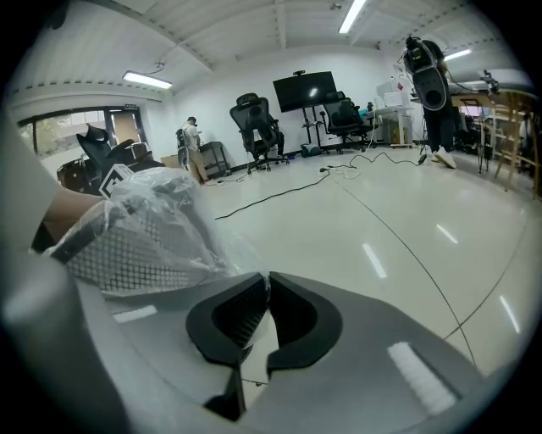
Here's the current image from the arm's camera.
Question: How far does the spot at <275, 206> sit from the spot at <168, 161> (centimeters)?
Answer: 343

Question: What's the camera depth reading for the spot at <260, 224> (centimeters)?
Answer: 54

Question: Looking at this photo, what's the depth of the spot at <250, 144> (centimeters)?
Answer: 161

